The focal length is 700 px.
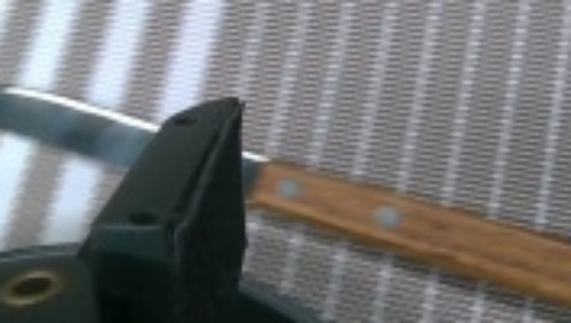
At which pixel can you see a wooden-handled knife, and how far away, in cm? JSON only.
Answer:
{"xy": [382, 218], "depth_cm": 18.7}

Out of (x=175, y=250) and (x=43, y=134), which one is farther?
(x=43, y=134)

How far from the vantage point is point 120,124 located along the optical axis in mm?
208

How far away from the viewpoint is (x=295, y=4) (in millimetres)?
208

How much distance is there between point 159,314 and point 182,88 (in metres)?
0.142

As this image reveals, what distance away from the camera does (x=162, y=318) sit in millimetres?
73

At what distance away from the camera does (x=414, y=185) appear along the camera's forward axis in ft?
0.629

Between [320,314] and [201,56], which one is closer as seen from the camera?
[320,314]

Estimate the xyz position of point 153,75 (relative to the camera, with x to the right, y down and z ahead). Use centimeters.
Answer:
(-3.9, -2.6, 21.2)

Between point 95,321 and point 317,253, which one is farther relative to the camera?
point 317,253

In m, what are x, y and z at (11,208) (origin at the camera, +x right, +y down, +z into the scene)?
(-0.078, 0.013, 0.211)

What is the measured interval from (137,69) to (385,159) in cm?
7.9

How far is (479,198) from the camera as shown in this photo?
0.188m

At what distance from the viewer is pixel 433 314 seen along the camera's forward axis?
0.185 meters

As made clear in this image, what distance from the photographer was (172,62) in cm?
21.1

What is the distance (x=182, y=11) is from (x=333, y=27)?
0.154ft

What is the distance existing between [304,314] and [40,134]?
100mm

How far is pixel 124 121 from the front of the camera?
0.685ft
